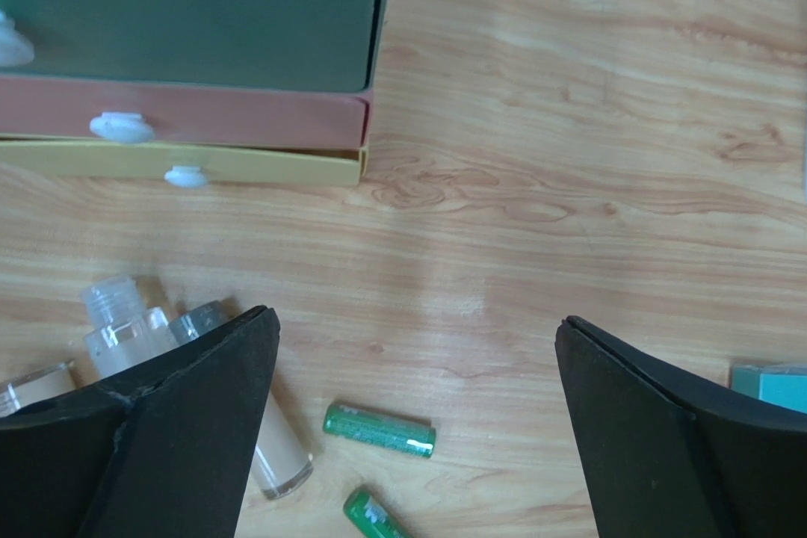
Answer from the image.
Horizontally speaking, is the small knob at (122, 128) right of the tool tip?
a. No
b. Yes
a
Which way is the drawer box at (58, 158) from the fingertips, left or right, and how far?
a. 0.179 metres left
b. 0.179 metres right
a
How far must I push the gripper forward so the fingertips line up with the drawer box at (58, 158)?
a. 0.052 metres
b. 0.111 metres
b
